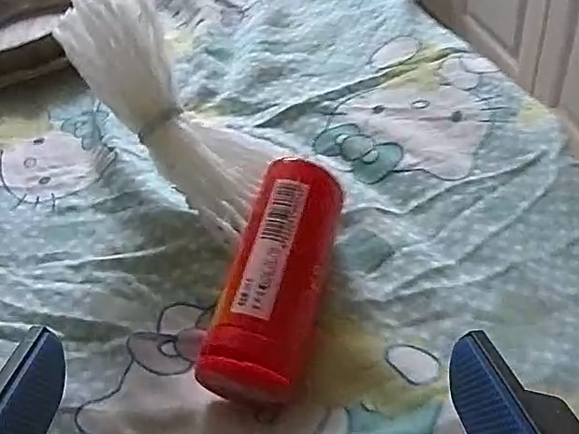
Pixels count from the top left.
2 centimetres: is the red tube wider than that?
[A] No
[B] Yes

B

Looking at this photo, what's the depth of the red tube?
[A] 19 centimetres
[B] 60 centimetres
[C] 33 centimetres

A

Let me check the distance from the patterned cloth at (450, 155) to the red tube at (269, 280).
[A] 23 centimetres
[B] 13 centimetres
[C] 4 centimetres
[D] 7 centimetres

B

